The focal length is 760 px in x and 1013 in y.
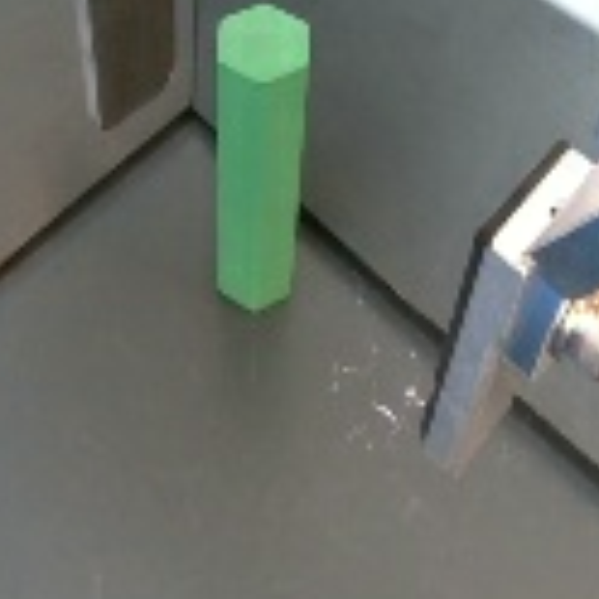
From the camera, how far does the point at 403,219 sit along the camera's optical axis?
374 millimetres

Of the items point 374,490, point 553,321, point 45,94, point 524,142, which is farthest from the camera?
point 45,94

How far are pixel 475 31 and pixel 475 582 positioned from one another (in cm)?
18.8

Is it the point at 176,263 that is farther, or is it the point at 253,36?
the point at 176,263

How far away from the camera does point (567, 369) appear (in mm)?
337

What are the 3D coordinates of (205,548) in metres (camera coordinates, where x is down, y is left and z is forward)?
(0.077, 0.039, 0.307)

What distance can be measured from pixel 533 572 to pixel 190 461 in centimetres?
14.8

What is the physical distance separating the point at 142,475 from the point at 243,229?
0.095 metres

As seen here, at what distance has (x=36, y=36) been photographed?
380 mm

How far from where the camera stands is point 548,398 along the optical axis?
339mm

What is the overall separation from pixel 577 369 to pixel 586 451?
0.027 metres

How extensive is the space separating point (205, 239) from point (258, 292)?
48mm

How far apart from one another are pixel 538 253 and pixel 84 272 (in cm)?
30.3

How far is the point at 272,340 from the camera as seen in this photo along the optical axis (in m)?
0.365

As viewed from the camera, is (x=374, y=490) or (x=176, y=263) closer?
(x=374, y=490)

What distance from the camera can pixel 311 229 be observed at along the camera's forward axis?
404 mm

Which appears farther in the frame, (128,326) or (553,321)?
(128,326)

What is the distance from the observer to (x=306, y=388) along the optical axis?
352 mm

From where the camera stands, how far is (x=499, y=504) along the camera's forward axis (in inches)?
12.97

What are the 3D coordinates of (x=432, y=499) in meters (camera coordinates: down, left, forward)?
(0.065, -0.057, 0.328)

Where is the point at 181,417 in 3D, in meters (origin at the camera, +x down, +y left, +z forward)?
(0.040, 0.054, 0.338)

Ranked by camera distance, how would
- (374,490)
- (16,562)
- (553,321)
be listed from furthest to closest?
1. (374,490)
2. (16,562)
3. (553,321)

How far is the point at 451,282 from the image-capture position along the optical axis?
362 mm
